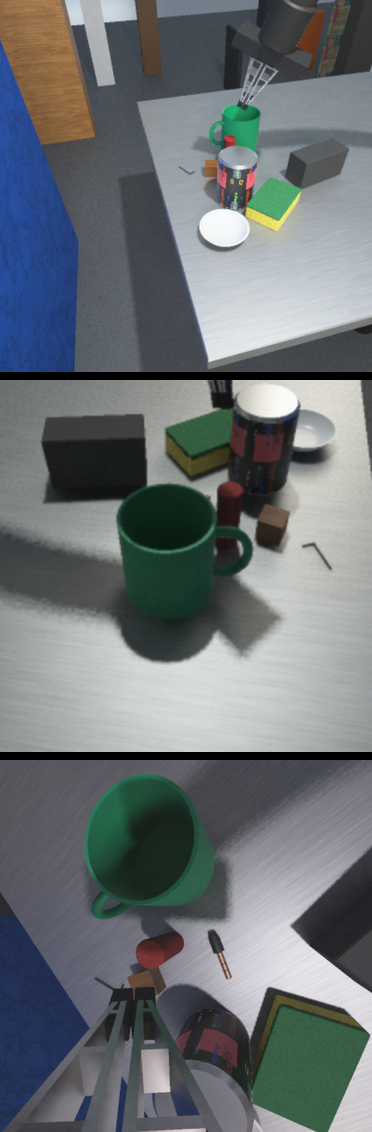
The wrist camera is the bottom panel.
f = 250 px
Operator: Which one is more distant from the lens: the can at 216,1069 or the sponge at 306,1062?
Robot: the sponge
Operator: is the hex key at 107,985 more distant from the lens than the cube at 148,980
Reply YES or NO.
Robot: YES
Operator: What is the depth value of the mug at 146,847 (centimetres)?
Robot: 27.0 centimetres
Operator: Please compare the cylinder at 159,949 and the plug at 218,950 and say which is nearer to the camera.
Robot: the cylinder
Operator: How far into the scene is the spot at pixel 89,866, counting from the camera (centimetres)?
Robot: 18.7 centimetres
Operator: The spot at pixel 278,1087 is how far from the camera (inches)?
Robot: 9.7 inches
